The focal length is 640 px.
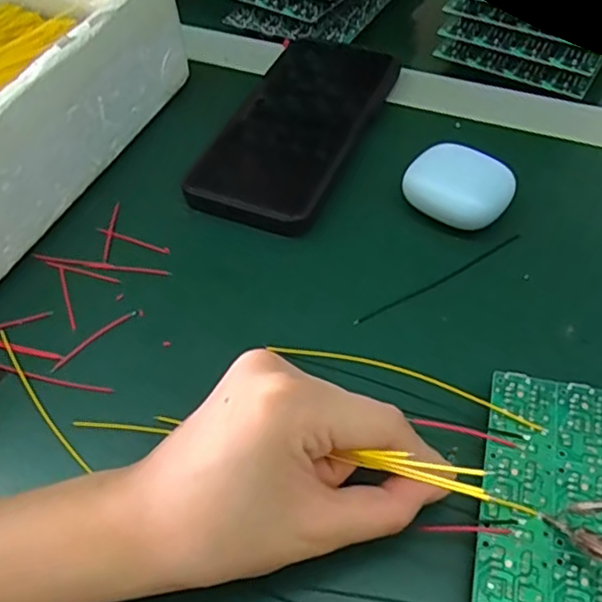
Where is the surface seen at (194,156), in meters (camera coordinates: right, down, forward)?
(-0.063, -0.086, 0.378)

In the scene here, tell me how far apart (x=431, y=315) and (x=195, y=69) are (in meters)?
0.25

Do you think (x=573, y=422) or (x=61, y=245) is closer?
(x=573, y=422)

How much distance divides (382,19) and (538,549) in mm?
408

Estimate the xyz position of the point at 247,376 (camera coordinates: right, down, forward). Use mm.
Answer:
(-18, 25, 213)

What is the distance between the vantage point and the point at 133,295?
0.33 m

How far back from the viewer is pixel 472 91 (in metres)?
0.42

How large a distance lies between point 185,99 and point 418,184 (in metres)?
0.18

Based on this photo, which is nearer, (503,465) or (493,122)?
(503,465)

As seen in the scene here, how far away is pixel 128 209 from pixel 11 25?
0.17 meters

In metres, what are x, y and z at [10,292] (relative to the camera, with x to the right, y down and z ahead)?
(-0.154, -0.004, 0.337)

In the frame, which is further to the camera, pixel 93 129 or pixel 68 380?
pixel 93 129

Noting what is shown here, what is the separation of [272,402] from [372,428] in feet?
0.12

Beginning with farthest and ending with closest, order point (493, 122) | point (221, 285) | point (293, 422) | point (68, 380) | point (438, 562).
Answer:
point (493, 122), point (221, 285), point (68, 380), point (438, 562), point (293, 422)

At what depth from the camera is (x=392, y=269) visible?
32.8cm

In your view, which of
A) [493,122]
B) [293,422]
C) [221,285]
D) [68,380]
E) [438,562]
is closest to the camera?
[293,422]

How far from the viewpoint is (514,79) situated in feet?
1.39

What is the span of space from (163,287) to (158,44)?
16.6 centimetres

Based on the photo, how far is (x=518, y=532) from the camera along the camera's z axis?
0.23 meters

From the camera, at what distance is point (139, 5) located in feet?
1.20

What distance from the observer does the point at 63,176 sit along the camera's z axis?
0.35 meters

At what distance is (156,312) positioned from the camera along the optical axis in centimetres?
32.0

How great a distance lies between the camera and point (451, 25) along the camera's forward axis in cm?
43.0
